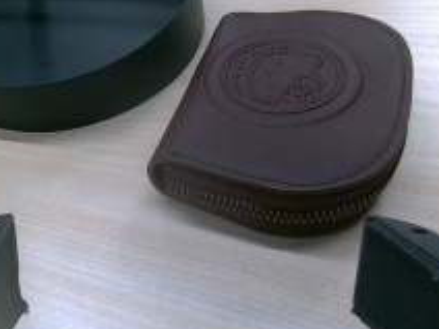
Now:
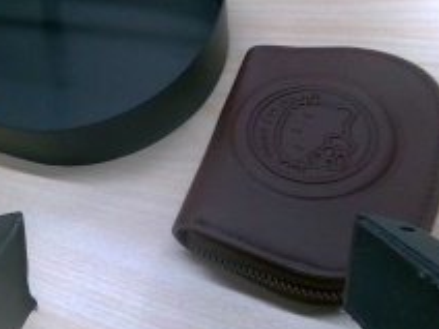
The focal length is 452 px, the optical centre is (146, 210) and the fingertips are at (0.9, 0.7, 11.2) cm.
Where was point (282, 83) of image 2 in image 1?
[253, 38]
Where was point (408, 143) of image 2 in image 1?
[374, 79]
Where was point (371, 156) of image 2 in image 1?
[339, 90]
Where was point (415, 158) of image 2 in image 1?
[381, 90]
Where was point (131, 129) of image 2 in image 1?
[108, 88]
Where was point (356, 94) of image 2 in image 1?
[323, 43]
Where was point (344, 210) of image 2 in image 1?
[315, 134]
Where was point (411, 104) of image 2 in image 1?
[375, 49]
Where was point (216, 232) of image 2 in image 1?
[190, 161]
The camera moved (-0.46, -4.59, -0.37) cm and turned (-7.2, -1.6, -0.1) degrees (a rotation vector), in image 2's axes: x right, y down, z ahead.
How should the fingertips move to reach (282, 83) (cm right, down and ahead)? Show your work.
In image 1: (253, 38)
Lens distortion: small
With the camera's turn undone = (253, 38) rotated by (7.2, 1.6, 0.1) degrees = (274, -32)
Parallax in y = -32 - 83 = -115 px
Pixels from centre = -32 - 210 = -242 px
Depth = (focal length · move down - pixels from centre · move ahead) / parallax = (452 · (-4.59) - (-242) · (-0.37)) / (-115) = (-2074.68 - 89.54) / (-115) = -2164.22 / (-115) = 18.8 cm
Right of the camera = (x - centre x) · depth / focal length = (282 - 146) · 18.8 / 452 = 5.7 cm
Down from the camera = (y - centre y) · depth / focal length = (83 - 210) · 18.8 / 452 = -5.3 cm
Offset = (right, down, depth) - fingertips = (5.7, -5.3, 18.8) - (0.9, 0.7, 11.2) = (4.8, -6.0, 7.6) cm
Would the fingertips close on that exact spot? no
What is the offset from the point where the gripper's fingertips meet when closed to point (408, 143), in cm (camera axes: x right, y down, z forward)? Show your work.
In image 1: (374, 79)
Lens distortion: small
With the camera's turn undone = (374, 79) rotated by (7.2, 1.6, 0.1) degrees = (402, 13)
Parallax in y = 13 - 143 = -130 px
Pixels from centre = 13 - 210 = -197 px
Depth = (focal length · move down - pixels from centre · move ahead) / parallax = (452 · (-4.59) - (-197) · (-0.37)) / (-130) = (-2074.68 - 72.89) / (-130) = -2147.57 / (-130) = 16.5 cm
Right of the camera = (x - centre x) · depth / focal length = (408 - 146) · 16.5 / 452 = 9.6 cm
Down from the camera = (y - centre y) · depth / focal length = (143 - 210) · 16.5 / 452 = -2.4 cm
Offset = (right, down, depth) - fingertips = (9.6, -2.4, 16.5) - (0.9, 0.7, 11.2) = (8.7, -3.1, 5.3) cm
Would the fingertips close on that exact spot? no
